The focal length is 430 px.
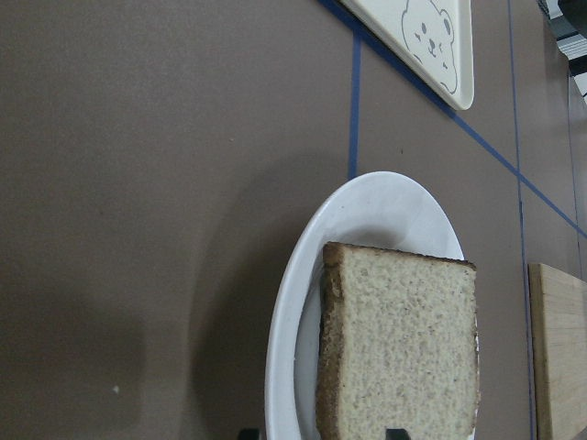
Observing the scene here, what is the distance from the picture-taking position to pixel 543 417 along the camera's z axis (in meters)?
0.551

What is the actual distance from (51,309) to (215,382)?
0.081 meters

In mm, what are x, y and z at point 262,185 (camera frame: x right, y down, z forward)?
(-17, -20, 232)

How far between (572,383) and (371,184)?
24.00 inches

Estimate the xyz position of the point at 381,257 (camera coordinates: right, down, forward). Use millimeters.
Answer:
(46, 18, 225)

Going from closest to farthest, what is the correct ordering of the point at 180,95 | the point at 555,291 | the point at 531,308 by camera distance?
the point at 180,95
the point at 531,308
the point at 555,291

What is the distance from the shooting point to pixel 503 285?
0.509 m

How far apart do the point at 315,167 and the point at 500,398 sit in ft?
1.213

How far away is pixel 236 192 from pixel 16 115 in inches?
3.90

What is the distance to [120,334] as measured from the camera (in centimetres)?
16.8

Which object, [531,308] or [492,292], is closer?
[492,292]

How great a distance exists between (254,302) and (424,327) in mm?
96

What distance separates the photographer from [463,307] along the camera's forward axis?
0.256 m

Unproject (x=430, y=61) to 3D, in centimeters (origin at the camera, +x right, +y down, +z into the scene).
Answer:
(13.0, -15.3, 40.6)

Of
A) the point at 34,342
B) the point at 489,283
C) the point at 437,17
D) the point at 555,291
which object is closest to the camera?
the point at 34,342

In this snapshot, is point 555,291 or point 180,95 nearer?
point 180,95

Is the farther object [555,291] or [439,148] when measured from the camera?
[555,291]

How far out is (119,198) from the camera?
173 millimetres

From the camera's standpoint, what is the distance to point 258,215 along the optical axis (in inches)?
8.96

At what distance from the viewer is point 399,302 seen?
0.754 feet

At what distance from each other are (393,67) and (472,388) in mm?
251

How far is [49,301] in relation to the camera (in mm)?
150

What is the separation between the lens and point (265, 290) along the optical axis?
8.89 inches
